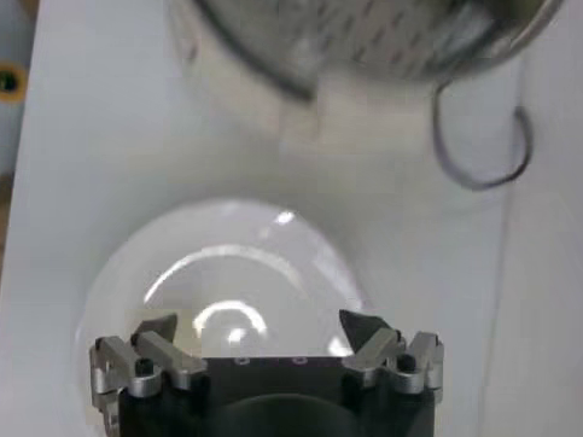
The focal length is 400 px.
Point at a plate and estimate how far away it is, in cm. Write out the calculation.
Pixel: (217, 261)
Edge pixels: (78, 334), (343, 259)
Apparent size = √((343 - 78)² + (334 - 259)²) = 275 px
Actual size ≈ 29.0 cm
Distance = focal length · actual size / apparent size = 400 · 29.0 / 275 = 42.2 cm
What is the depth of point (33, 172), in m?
0.40
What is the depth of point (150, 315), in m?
0.42
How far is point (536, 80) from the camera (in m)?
0.53
